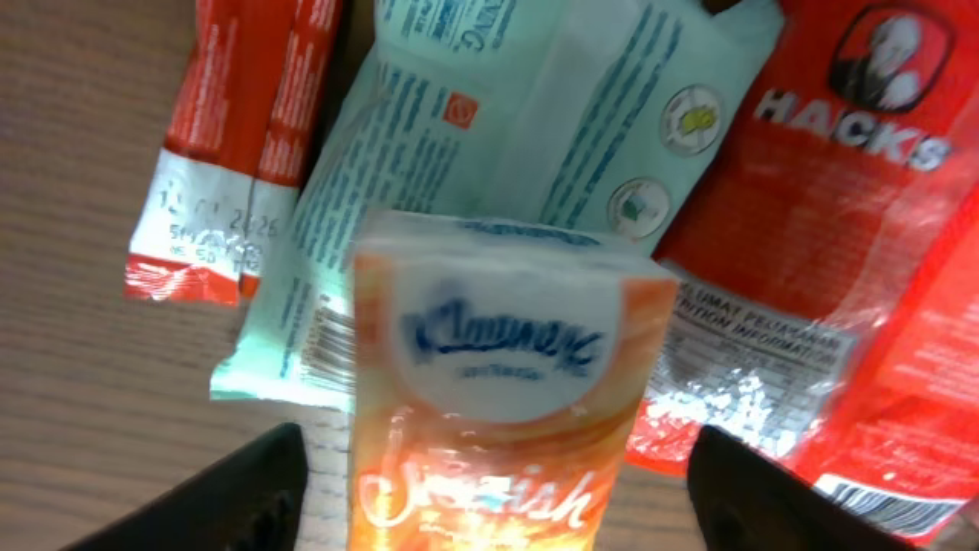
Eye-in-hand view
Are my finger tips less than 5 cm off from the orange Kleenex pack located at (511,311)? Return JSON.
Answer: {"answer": true}
